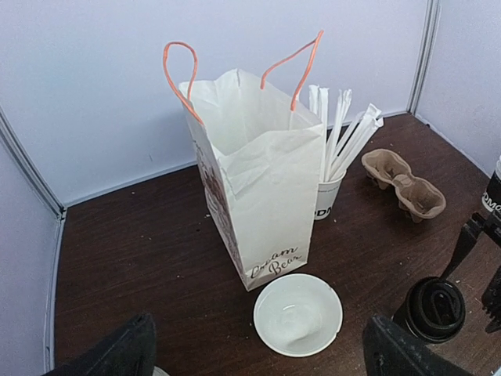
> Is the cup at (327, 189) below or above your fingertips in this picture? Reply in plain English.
In the picture, the cup at (327, 189) is above the fingertips.
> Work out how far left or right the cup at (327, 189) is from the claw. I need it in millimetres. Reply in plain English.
To line the gripper up with the cup at (327, 189), it needs to move 112 millimetres right.
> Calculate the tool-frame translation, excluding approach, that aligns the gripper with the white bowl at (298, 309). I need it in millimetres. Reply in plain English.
Aligning the claw with the white bowl at (298, 309) in gripper coordinates takes 58 millimetres right and 218 millimetres down.
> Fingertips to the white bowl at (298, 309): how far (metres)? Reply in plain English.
The distance from the fingertips to the white bowl at (298, 309) is 0.30 metres.
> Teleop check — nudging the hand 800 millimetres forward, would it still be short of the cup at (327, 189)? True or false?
False
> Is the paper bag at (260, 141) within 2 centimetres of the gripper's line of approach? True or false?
False
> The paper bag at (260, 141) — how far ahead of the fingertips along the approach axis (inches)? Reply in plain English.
Looking down the gripper's axis, the fingertips are behind the paper bag at (260, 141) by 7 inches.
